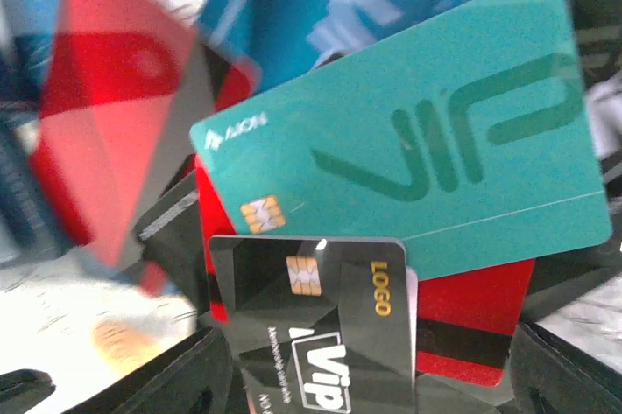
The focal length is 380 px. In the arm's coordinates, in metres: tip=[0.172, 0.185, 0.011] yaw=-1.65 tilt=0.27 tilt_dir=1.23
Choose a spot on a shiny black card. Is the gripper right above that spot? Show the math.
Shiny black card: at (335, 333)
Where the gripper would land: (377, 336)
Gap right in the image ≈ -0.012 m
Gap up in the image ≈ -0.002 m
Image right, in the arm's axes = (cos(yaw), sin(yaw)) = (cos(-1.65), sin(-1.65)) = (-0.079, -0.997)
Image up, in the arm's axes = (-sin(yaw), cos(yaw)) = (0.997, -0.079)
Move = gap right × image right + gap up × image up = -0.012 × (-0.079, -0.997) + (-0.002) × (0.997, -0.079) = (-0.001, 0.012) m
Goal = tip + move = (0.172, 0.185) + (-0.001, 0.012) = (0.171, 0.197) m
Distance to move = √((-0.001)² + 0.012²) = 0.012 m
Lined up (within 0.02 m)? 0.012 < 0.02, so yes
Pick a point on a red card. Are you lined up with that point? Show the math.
Red card: at (475, 315)
Where the gripper would land: (377, 336)
Gap right in the image ≈ 0.024 m
Gap up in the image ≈ 0.010 m
Image right, in the arm's axes = (cos(yaw), sin(yaw)) = (cos(-1.65), sin(-1.65)) = (-0.079, -0.997)
Image up, in the arm's axes = (-sin(yaw), cos(yaw)) = (0.997, -0.079)
Move = gap right × image right + gap up × image up = 0.024 × (-0.079, -0.997) + 0.010 × (0.997, -0.079) = (0.008, -0.025) m
Goal = tip + move = (0.172, 0.185) + (0.008, -0.025) = (0.180, 0.160) m
Distance to move = √(0.008² + (-0.025)²) = 0.026 m
Lined up (within 0.02 m)? 0.026 ≥ 0.02, so no
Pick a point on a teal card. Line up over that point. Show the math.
Teal card: at (413, 149)
Where the gripper would land: (377, 336)
Gap right in the image ≈ 0.009 m
Gap up in the image ≈ 0.050 m
Image right, in the arm's axes = (cos(yaw), sin(yaw)) = (cos(-1.65), sin(-1.65)) = (-0.079, -0.997)
Image up, in the arm's axes = (-sin(yaw), cos(yaw)) = (0.997, -0.079)
Move = gap right × image right + gap up × image up = 0.009 × (-0.079, -0.997) + 0.050 × (0.997, -0.079) = (0.049, -0.013) m
Goal = tip + move = (0.172, 0.185) + (0.049, -0.013) = (0.221, 0.172) m
Distance to move = √(0.049² + (-0.013)²) = 0.051 m
Lined up before the move (within 0.02 m)? 0.051 ≥ 0.02, so no
